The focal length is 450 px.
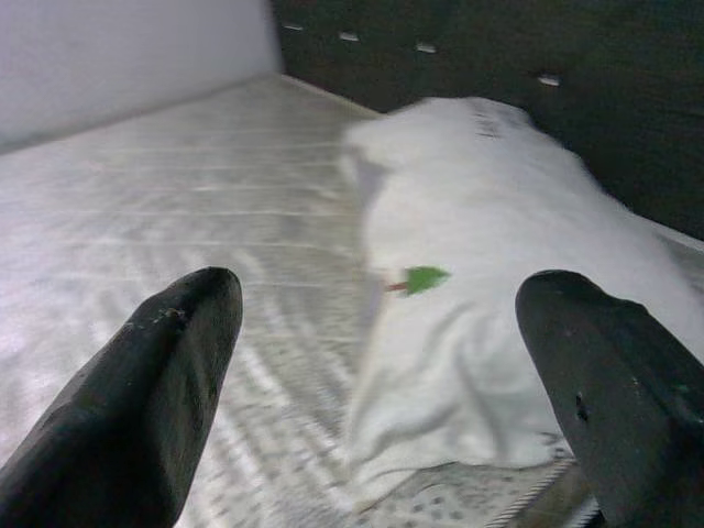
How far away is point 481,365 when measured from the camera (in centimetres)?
39.0

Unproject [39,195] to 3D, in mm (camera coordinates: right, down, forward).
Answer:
(-655, -143, 925)

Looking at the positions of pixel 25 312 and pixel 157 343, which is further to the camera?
pixel 25 312

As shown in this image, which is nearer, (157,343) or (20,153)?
(157,343)

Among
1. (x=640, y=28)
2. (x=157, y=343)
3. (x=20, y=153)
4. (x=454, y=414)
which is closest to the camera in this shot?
(x=157, y=343)

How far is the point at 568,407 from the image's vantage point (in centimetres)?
8.3

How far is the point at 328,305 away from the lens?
60.2 centimetres

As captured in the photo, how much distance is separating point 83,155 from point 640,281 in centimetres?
114.7

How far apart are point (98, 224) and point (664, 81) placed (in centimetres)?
91.8

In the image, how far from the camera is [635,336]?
0.225 ft

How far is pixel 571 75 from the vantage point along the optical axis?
0.670m

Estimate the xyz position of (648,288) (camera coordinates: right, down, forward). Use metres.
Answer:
(0.262, 0.022, 0.394)

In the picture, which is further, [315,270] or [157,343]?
[315,270]

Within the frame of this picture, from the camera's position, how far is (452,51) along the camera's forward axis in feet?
2.711

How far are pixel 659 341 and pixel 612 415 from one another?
1.3cm

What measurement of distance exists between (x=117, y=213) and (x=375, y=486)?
0.703m

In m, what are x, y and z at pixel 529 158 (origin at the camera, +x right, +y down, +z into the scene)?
(0.209, -0.125, 0.530)

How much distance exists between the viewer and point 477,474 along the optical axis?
1.348ft

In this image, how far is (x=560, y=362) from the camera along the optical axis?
3.35 inches

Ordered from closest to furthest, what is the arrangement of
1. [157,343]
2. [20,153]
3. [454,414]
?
[157,343]
[454,414]
[20,153]

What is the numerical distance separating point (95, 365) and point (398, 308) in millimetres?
370

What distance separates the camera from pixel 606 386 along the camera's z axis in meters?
0.070

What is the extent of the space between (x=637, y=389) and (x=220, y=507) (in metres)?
0.436
